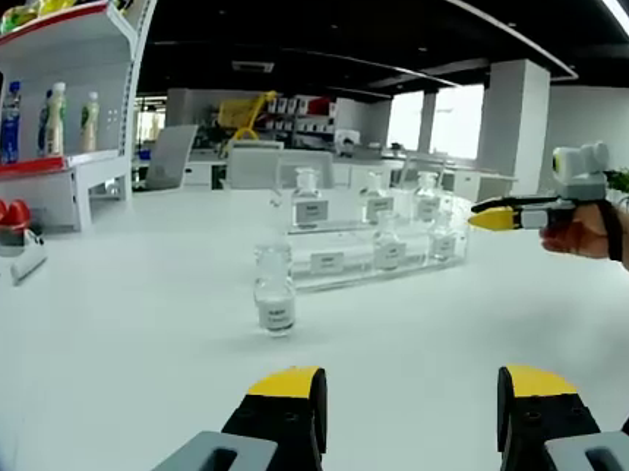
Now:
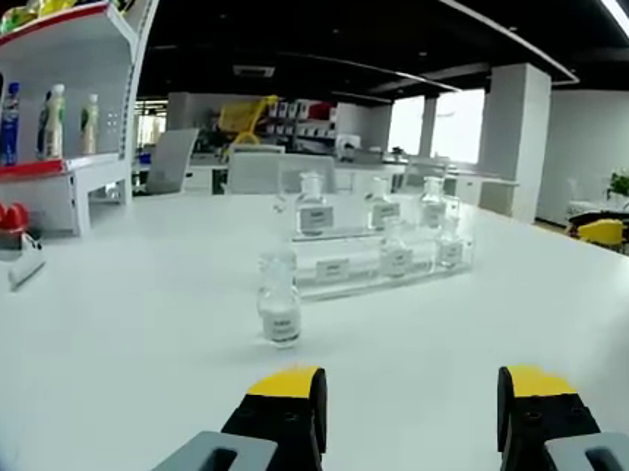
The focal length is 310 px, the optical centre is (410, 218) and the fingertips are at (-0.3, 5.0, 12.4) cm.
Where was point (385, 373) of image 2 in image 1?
[377, 363]
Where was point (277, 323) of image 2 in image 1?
[272, 313]
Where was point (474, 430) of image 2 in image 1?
[471, 426]
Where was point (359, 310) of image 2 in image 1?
[353, 302]
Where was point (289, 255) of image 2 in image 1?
[284, 247]
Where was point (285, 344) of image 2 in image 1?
[280, 333]
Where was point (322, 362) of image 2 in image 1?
[318, 353]
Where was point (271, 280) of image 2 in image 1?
[266, 271]
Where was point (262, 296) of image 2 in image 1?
[258, 286]
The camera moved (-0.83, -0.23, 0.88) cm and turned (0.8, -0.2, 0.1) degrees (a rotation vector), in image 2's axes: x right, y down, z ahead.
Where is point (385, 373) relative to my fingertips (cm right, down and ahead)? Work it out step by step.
Same point in image 1: (377, 363)
Lens distortion: too large to triangulate
Depth ≈ 26.2 cm
Right of the camera ≈ -2.4 cm
Down from the camera ≈ 14.5 cm
From the fingertips = (right, down, depth) − fingertips = (-2.4, 14.5, 26.2) − (-0.3, 5.0, 12.4) = (-2.1, 9.5, 13.8) cm
Is that point where the fingertips would close? no
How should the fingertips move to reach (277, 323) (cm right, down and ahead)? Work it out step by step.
Same point in image 1: (272, 313)
Lens distortion: too large to triangulate
Depth ≈ 26.5 cm
Right of the camera ≈ -12.8 cm
Down from the camera ≈ 10.1 cm
From the fingertips = (right, down, depth) − fingertips = (-12.8, 10.1, 26.5) − (-0.3, 5.0, 12.4) = (-12.5, 5.1, 14.1) cm
Is that point where the fingertips would close? no
